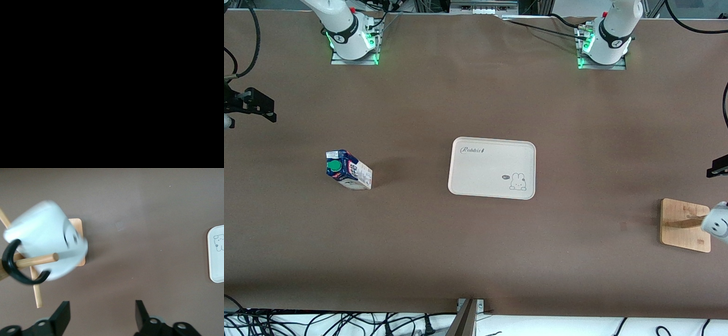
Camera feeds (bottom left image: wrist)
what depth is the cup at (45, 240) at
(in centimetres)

Roughly 19.6 centimetres

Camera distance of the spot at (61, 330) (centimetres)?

Roughly 12.8 centimetres

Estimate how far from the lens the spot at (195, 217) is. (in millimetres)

Roughly 501 millimetres

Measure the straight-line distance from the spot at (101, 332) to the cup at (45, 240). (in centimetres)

Roughly 47.7 centimetres

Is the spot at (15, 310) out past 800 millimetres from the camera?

No

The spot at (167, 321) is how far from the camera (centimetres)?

Roughly 56.0 centimetres

